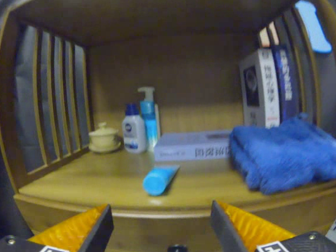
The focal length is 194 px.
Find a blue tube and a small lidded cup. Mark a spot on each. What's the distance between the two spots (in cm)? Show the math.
Blue tube: pixel (160, 180), depth: about 23.5 cm
Small lidded cup: pixel (104, 138), depth: about 46.6 cm
Gap in the image plane: about 15.3 cm
Depth gap = 46.6 - 23.5 = 23.1 cm
Straight-line distance = sqrt(gap in the image plane^2 + depth gap^2) = sqrt(15.3^2 + 23.1^2) = 27.7 cm
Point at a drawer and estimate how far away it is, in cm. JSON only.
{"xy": [157, 235], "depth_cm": 20.2}
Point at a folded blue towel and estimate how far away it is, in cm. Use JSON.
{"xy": [289, 152], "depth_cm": 20.0}
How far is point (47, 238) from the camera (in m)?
0.08
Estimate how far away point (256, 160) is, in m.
0.21
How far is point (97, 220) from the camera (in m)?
0.11
